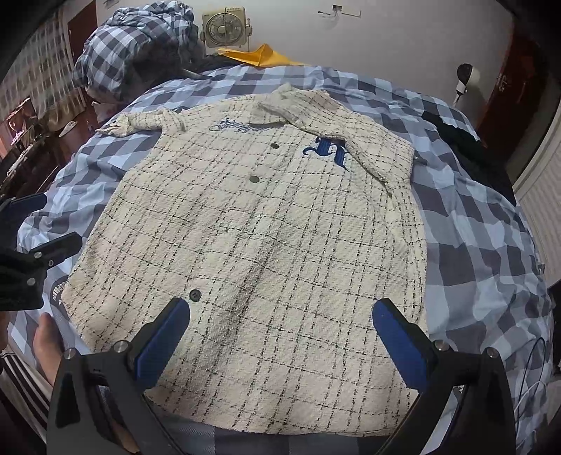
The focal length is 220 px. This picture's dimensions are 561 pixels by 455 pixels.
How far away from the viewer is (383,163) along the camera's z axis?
340 mm

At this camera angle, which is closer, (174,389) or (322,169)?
(174,389)

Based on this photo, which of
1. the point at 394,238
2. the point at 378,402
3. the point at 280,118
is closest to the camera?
the point at 378,402

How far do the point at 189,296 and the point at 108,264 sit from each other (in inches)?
5.57

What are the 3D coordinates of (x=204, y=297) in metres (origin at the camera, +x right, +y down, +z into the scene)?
(-0.082, 0.071, 0.217)

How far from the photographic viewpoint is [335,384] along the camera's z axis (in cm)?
17.3

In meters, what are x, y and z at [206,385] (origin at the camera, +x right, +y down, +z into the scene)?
(-0.074, 0.155, 0.168)

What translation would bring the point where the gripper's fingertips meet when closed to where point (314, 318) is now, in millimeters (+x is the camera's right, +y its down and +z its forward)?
(35, 55, 85)

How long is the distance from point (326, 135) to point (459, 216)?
31.0cm

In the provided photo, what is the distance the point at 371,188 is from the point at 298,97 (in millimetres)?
300

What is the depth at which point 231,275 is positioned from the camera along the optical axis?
23.0 cm

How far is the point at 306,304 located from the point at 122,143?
1.694ft

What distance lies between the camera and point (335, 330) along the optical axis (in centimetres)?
20.7

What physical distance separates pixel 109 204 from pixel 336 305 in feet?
1.192

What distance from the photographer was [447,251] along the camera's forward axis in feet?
0.884

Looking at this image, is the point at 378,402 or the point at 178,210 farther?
the point at 178,210

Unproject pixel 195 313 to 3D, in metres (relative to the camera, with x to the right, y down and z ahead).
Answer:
(-0.089, 0.087, 0.205)

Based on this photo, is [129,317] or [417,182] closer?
[129,317]

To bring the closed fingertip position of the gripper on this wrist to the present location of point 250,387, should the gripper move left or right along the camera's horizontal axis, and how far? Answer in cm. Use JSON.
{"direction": "left", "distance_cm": 3.0}

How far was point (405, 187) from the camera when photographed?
0.313m

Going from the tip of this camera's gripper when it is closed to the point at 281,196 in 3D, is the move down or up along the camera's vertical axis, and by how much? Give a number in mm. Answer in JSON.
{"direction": "up", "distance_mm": 86}

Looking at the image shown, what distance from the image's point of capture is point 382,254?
251mm

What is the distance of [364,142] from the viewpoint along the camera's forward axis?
14.90 inches

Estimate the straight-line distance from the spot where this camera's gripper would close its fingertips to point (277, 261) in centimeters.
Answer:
11.7

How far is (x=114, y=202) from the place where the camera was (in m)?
0.273

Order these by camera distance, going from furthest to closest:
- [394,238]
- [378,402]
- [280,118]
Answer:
[280,118]
[394,238]
[378,402]

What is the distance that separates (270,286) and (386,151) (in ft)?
1.090
